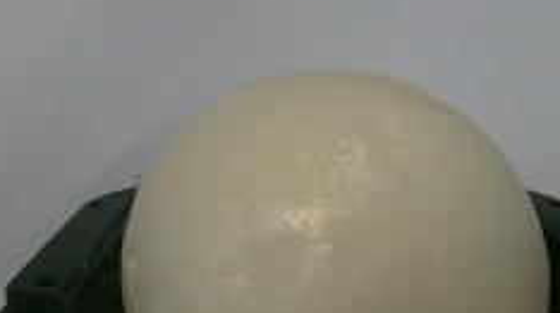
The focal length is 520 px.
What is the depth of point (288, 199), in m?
0.070
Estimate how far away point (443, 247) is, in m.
0.069
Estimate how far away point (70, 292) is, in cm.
6.7
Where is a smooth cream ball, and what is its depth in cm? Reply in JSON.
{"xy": [333, 256], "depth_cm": 6.7}
